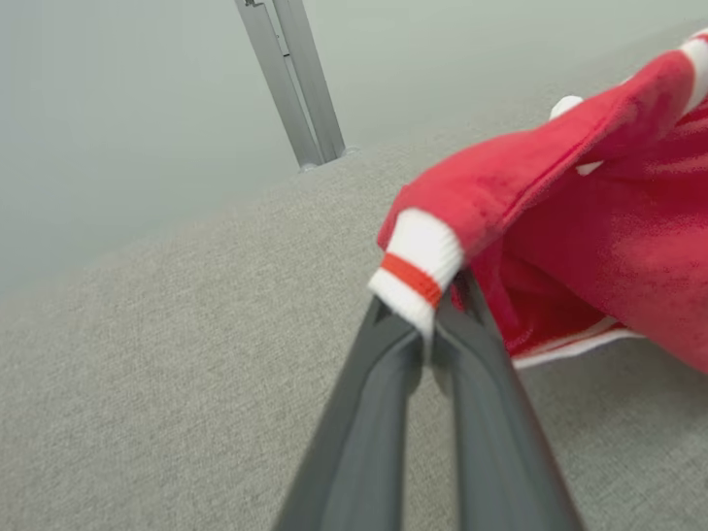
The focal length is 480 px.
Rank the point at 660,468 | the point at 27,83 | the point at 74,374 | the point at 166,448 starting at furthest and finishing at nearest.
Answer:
the point at 27,83
the point at 74,374
the point at 166,448
the point at 660,468

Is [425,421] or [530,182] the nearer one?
[530,182]

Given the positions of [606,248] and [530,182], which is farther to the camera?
[606,248]

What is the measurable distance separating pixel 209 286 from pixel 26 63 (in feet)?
1.45

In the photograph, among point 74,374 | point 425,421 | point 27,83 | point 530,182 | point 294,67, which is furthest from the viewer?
point 294,67

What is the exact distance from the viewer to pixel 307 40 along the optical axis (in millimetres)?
635

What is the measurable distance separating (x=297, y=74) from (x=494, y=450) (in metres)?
0.67

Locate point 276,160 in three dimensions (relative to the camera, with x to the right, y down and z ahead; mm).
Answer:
(-114, -157, 710)

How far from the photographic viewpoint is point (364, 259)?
11.17 inches

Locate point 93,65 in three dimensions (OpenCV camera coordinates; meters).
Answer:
(-0.307, -0.237, 0.572)

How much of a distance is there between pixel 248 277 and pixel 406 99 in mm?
523

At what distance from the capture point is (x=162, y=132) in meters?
0.64

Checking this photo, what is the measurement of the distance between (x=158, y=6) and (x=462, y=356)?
63.5 centimetres

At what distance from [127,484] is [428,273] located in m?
0.19

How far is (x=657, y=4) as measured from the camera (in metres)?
0.79

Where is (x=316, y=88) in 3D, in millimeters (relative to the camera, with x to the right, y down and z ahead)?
(-54, -255, 673)

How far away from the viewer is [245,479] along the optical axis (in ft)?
0.66

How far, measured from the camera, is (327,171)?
1.324 ft

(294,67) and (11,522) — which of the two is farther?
(294,67)

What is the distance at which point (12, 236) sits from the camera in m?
0.65

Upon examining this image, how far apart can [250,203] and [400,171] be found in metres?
0.13

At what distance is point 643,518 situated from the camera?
0.15 m

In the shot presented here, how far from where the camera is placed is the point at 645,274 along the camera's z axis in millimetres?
126
